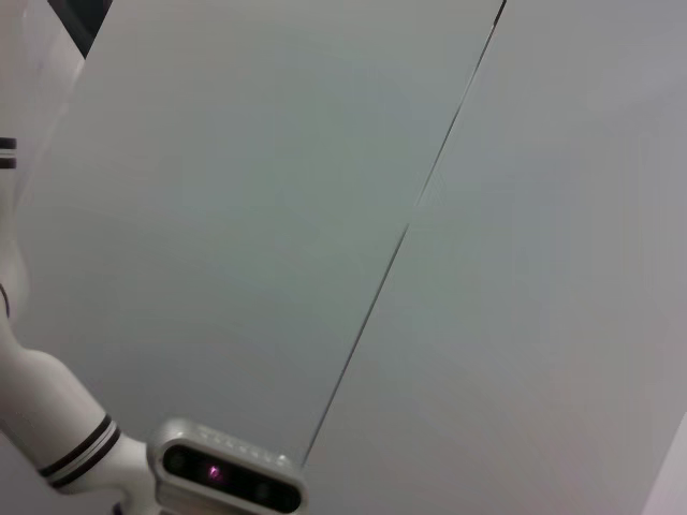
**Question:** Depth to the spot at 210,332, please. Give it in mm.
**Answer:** 711 millimetres

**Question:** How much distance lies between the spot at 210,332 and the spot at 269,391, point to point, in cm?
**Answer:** 9.2 centimetres

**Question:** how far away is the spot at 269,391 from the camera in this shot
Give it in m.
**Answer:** 0.716 metres

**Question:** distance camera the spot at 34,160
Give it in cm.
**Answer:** 70.0 centimetres

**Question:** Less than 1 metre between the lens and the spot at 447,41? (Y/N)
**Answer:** Y

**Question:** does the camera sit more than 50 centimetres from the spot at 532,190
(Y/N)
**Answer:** Y

